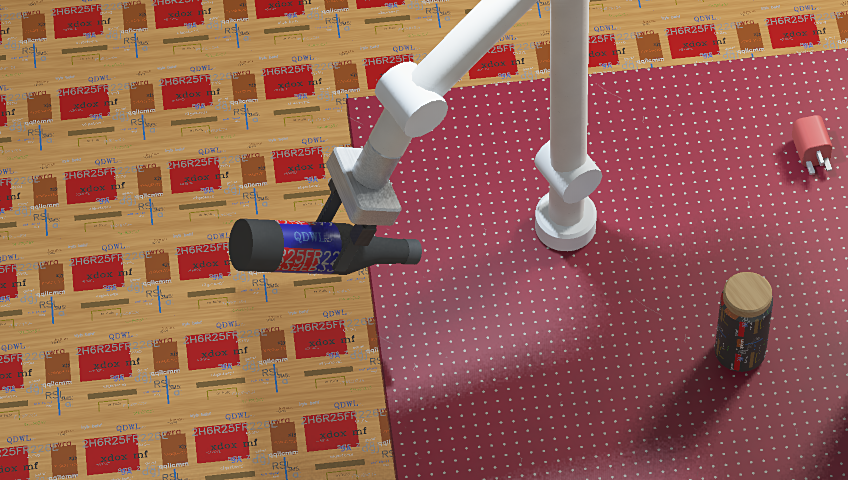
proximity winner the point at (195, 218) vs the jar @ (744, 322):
the jar @ (744, 322)
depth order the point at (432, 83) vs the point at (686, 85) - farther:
the point at (686, 85)
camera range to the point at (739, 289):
13 feet
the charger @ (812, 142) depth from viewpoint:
14 feet
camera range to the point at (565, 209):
14 feet
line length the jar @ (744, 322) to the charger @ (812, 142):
1 foot
